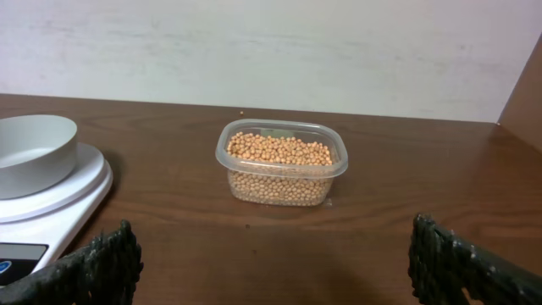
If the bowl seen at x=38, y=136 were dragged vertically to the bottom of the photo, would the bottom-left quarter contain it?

yes

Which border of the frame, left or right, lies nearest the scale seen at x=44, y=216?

left

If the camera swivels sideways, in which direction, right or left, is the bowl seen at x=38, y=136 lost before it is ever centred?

right

